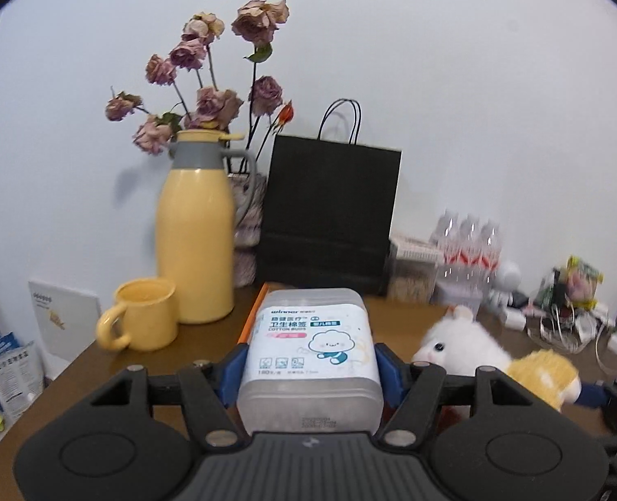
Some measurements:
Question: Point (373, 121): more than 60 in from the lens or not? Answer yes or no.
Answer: no

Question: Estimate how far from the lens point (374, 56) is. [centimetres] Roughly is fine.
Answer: 61 cm

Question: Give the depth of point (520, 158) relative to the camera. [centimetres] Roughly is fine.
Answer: 64 cm

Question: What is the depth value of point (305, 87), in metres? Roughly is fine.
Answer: 0.64 m

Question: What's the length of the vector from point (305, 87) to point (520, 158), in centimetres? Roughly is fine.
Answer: 58 cm

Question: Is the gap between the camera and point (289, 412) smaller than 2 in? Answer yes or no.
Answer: no

